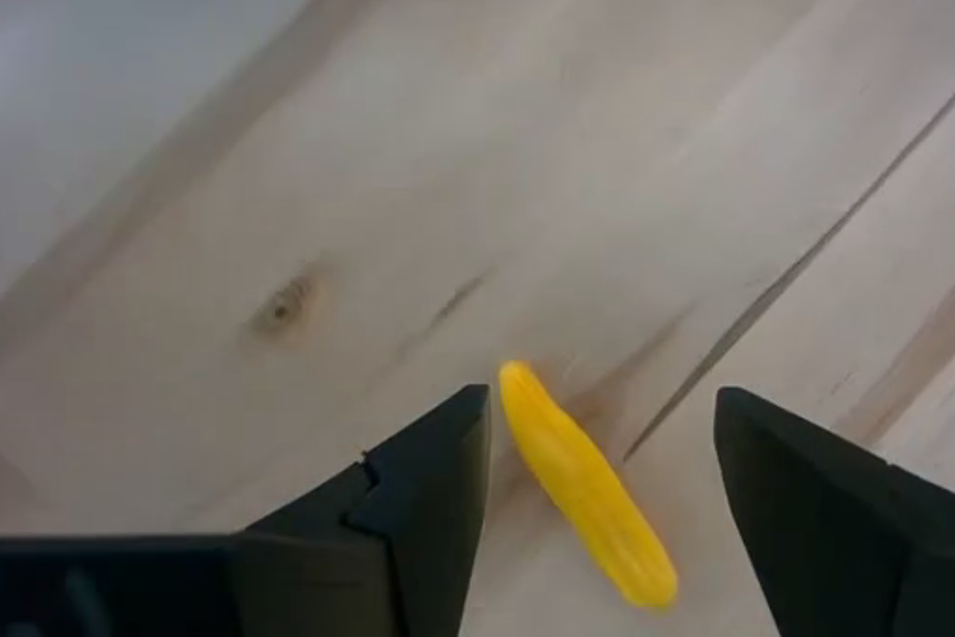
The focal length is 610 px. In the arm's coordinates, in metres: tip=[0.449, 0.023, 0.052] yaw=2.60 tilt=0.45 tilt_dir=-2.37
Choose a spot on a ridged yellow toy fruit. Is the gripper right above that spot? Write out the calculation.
Ridged yellow toy fruit: at (564, 458)
Where the gripper would land: (573, 397)
Error right in the picture ≈ -0.004 m
Error up in the picture ≈ -0.013 m
Picture right, in the arm's axes = (cos(yaw), sin(yaw)) = (cos(2.60), sin(2.60)) = (-0.857, 0.516)
Picture up, in the arm's axes = (-sin(yaw), cos(yaw)) = (-0.516, -0.857)
Move = error right × picture right + error up × picture up = -0.004 × (-0.857, 0.516) + (-0.013) × (-0.516, -0.857) = (0.010, 0.009) m
Goal = tip + move = (0.449, 0.023) + (0.010, 0.009) = (0.459, 0.032) m
Distance to move = √(0.010² + 0.009²) = 0.013 m
Lined up (within 0.02 m)? 0.013 < 0.02, so yes
